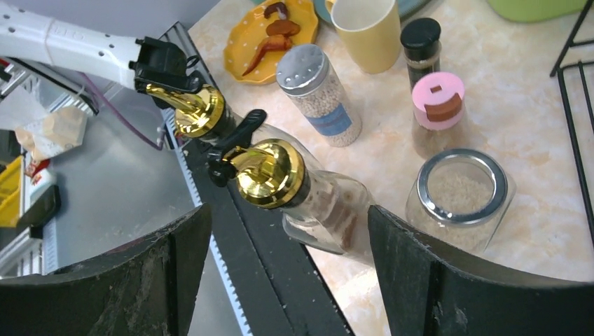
The range from the camera to the gold-capped bottle at pixel (270, 175) is 14.0 cm.
Lining my fingers up with the gold-capped bottle at pixel (270, 175) takes a sideways move of 0.9 cm left.
